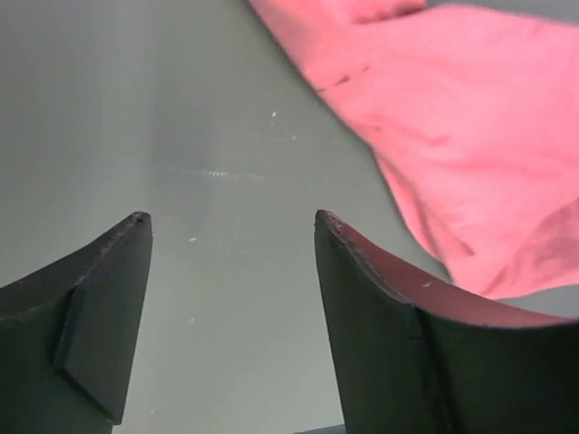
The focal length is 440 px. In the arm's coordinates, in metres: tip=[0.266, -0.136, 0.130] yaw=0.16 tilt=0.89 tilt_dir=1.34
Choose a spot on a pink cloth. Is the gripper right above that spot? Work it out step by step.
Pink cloth: at (461, 97)
Where the gripper would land: (150, 186)
Gap right in the image ≈ 0.221 m
Gap up in the image ≈ 0.056 m
Image right, in the arm's axes = (cos(yaw), sin(yaw)) = (cos(0.16), sin(0.16)) = (0.987, 0.159)
Image up, in the arm's axes = (-sin(yaw), cos(yaw)) = (-0.159, 0.987)
Move = gap right · image right + gap up · image up = 0.221 · (0.987, 0.159) + 0.056 · (-0.159, 0.987) = (0.209, 0.090) m
New position = tip + move = (0.266, -0.136) + (0.209, 0.090) = (0.475, -0.046) m
Distance to move = √(0.209² + 0.090²) = 0.228 m
Lined up (within 0.02 m)? 0.228 ≥ 0.02, so no
